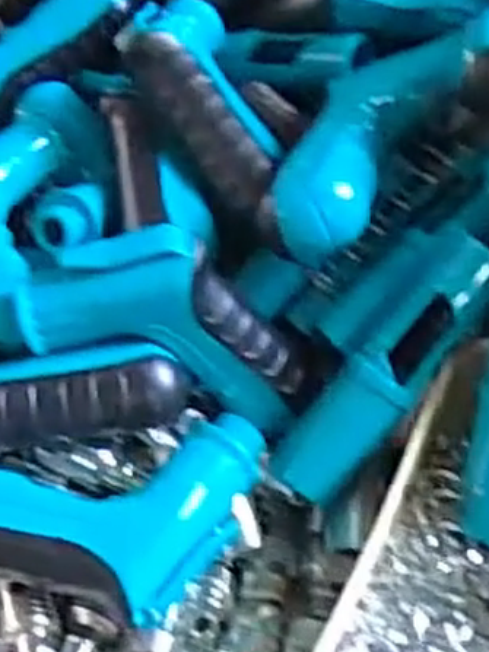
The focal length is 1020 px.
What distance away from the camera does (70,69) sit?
55.6cm

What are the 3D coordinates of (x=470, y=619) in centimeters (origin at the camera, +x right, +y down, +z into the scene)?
(7.9, 10.3, 36.5)

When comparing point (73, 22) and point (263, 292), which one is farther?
point (73, 22)

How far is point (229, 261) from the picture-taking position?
46.3 cm

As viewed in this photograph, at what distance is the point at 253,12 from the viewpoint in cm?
55.2

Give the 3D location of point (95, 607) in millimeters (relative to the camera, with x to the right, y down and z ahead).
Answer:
(-57, 108, 385)

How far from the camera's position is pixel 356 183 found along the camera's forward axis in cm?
42.0

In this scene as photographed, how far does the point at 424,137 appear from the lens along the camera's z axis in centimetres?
45.2

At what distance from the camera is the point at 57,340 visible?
1.336 ft

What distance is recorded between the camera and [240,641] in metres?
0.396

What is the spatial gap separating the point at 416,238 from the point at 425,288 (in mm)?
32

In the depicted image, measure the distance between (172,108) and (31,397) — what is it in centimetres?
14.9

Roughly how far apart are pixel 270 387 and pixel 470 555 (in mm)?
102

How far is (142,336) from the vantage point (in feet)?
1.350

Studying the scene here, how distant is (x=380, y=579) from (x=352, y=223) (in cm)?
14.0

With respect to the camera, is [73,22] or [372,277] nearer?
[372,277]

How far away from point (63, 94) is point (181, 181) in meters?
0.123

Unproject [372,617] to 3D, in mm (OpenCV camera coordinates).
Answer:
(44, 102, 361)

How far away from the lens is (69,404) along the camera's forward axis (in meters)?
0.403

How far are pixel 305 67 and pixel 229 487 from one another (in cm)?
21.5
